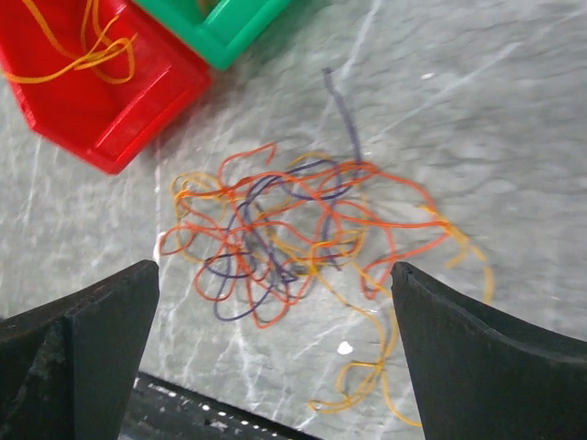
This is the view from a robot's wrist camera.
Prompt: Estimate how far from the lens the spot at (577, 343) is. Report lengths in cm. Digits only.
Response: 7.6

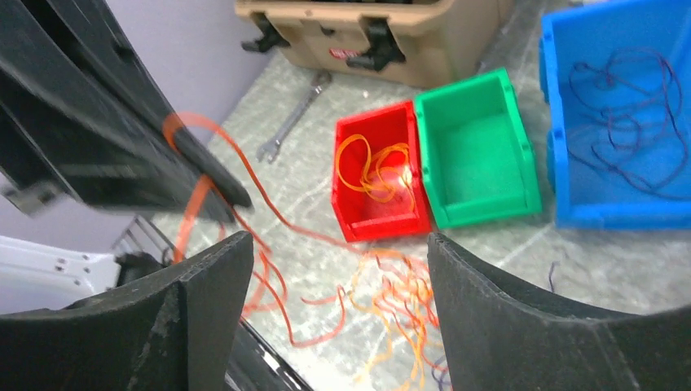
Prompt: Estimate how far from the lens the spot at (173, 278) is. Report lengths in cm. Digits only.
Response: 9.0

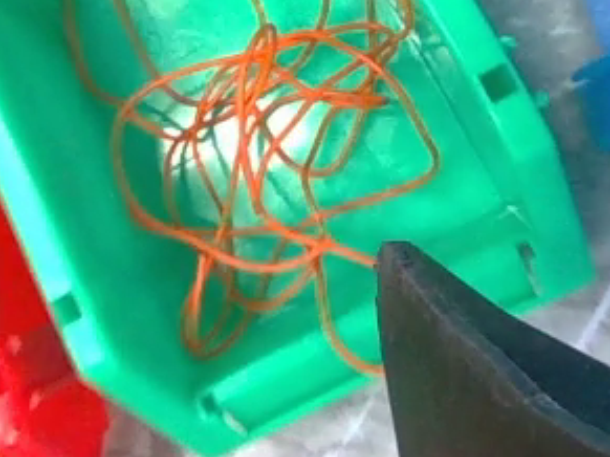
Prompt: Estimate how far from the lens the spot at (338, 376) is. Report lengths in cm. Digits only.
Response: 25.4

